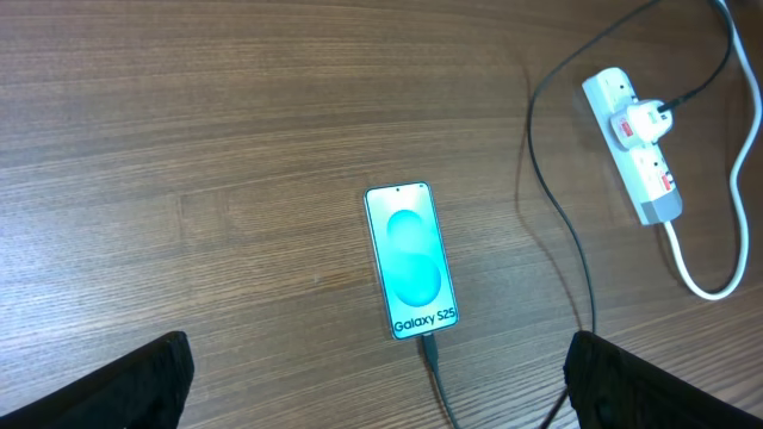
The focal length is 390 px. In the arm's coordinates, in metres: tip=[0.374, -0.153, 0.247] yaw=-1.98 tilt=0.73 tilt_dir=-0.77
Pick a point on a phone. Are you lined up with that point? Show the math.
Phone: pixel (411, 262)
Spot straight below the gripper: (289, 315)
Error right in the picture ≈ 0.112 m
Error up in the picture ≈ 0.050 m
Picture right, in the arm's axes = (cos(yaw), sin(yaw)) = (cos(-1.98), sin(-1.98)) = (-0.398, -0.917)
Picture up, in the arm's axes = (-sin(yaw), cos(yaw)) = (0.917, -0.398)
Move = error right × picture right + error up × picture up = 0.112 × (-0.398, -0.917) + 0.050 × (0.917, -0.398) = (0.001, -0.123) m
Goal = tip + move = (0.374, -0.153) + (0.001, -0.123) = (0.375, -0.276) m
Length of the move = √(0.001² + (-0.123)²) = 0.123 m
Lined up (within 0.02 m)? 0.123 ≥ 0.02, so no
